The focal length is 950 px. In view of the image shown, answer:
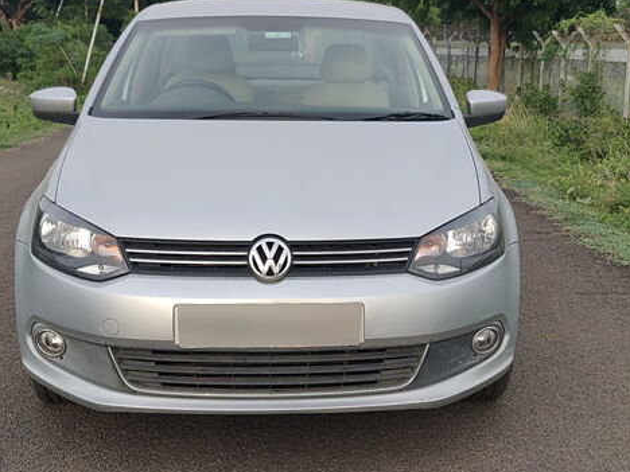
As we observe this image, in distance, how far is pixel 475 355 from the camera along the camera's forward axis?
3.33 meters

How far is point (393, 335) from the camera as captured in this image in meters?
3.09

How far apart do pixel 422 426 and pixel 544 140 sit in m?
10.1

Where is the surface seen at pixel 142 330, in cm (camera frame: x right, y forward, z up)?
(-56, 306, -30)

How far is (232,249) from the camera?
3109mm

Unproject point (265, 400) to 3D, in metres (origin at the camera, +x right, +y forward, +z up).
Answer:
(-0.16, 3.14, -0.55)

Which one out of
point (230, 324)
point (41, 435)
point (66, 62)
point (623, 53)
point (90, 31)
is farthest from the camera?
point (90, 31)

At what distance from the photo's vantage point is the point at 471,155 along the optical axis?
377cm

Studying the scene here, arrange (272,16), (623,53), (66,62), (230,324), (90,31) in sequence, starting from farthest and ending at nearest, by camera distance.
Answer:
(90,31) → (66,62) → (623,53) → (272,16) → (230,324)

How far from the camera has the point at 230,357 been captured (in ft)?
10.2

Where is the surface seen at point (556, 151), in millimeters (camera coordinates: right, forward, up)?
(3119, 12157, 1095)

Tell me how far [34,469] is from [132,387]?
19.7 inches

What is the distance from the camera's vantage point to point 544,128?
45.3ft

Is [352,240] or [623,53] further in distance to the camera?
[623,53]

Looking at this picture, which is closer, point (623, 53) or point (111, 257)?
point (111, 257)

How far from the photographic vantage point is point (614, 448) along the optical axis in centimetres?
347

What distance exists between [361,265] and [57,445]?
1358mm

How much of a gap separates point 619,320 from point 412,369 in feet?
7.42

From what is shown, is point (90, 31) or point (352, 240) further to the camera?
point (90, 31)

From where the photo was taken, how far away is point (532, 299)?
17.9 ft

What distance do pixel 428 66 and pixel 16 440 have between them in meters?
2.54

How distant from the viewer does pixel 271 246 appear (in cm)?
309

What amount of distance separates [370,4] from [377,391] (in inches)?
112
